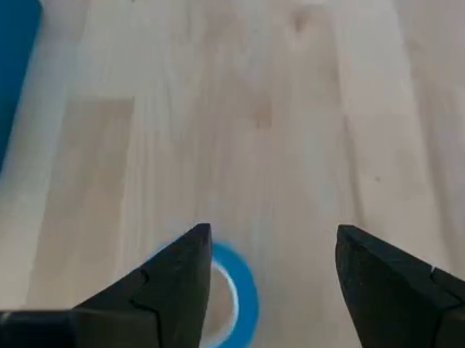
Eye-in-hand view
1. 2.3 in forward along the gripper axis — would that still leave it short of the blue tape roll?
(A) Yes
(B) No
(B) No
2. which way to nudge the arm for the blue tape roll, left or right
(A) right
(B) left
(B) left
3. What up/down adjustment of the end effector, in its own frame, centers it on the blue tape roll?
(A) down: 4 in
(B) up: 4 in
(A) down: 4 in
